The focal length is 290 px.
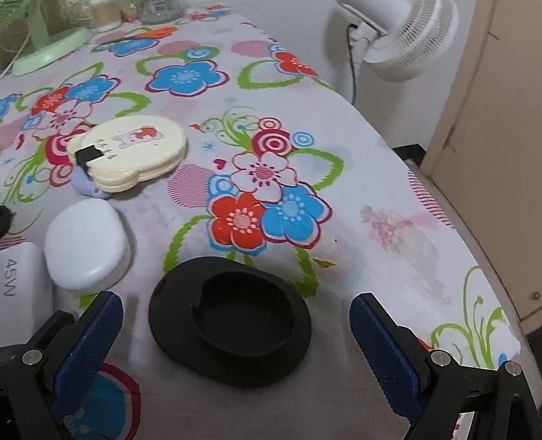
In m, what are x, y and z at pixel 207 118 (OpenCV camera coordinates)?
(-0.047, -0.077, 0.211)

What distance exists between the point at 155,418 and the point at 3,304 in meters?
0.09

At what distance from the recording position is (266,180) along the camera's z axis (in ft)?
0.56

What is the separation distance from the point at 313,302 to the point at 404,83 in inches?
39.82

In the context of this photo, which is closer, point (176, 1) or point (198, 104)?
point (198, 104)

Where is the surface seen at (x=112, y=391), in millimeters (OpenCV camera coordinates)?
(-66, 75, 98)

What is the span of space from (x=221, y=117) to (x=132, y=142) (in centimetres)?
7.2

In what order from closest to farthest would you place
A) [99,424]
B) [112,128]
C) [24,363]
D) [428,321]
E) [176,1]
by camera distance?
[24,363] → [99,424] → [428,321] → [112,128] → [176,1]

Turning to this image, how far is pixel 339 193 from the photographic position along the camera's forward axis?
0.17 m

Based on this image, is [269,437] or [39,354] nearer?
[39,354]

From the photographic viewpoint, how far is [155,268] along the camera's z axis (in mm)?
136

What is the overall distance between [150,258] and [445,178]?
1.31 meters

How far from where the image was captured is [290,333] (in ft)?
0.36

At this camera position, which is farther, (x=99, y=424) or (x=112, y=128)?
(x=112, y=128)

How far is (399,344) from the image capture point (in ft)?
0.26

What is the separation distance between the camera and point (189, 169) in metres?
0.18

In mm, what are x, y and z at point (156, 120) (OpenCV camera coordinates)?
(-81, -72, 192)

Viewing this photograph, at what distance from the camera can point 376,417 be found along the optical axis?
0.10 meters

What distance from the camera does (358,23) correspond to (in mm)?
522

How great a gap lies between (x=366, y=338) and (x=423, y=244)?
78mm

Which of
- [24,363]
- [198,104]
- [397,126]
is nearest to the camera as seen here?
[24,363]

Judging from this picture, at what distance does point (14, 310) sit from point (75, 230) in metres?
0.05

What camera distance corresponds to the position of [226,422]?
9.6 centimetres
